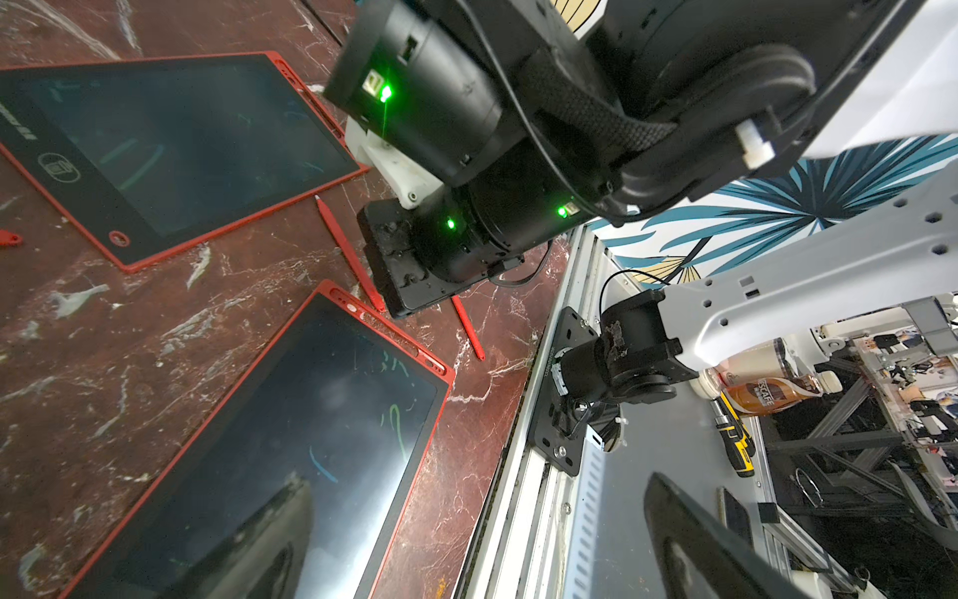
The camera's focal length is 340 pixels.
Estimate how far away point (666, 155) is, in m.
0.111
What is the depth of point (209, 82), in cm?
29.2
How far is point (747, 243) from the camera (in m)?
0.550
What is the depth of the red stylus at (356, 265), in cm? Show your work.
True size ≈ 12.0 cm
Edge pixels: (316, 196), (384, 312)
Size in the image = √((384 − 316)² + (312 − 196)²) = 134 px
Distance = focal length × true size ÷ size in the image = 340 × 12.0 ÷ 134 = 30.4 cm
